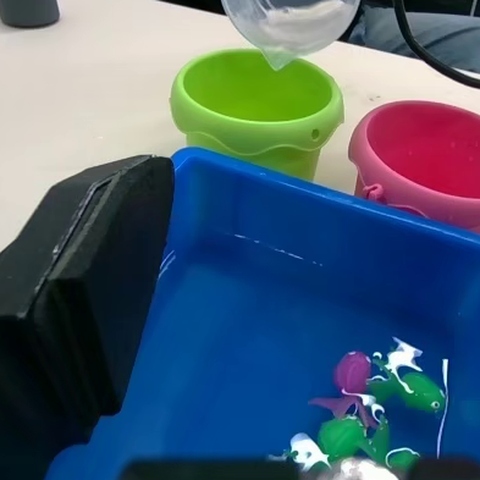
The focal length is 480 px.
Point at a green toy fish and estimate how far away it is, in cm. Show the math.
Position in the image: (414, 387)
Opposite edges: (371, 379), (445, 395)
Span in the image = sqrt((445 - 371)**2 + (395 - 379)**2) = 76 px
Real span ~ 3.7 cm
Depth = focal length * real span / span in the image = 480 * 3.7 / 76 = 23.4 cm
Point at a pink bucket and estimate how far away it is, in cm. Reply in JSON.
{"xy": [423, 155], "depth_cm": 35.3}
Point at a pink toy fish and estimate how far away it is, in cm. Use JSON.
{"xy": [352, 371], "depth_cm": 24.5}
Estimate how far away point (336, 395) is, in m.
0.243
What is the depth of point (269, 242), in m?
0.298
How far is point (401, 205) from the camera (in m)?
0.276
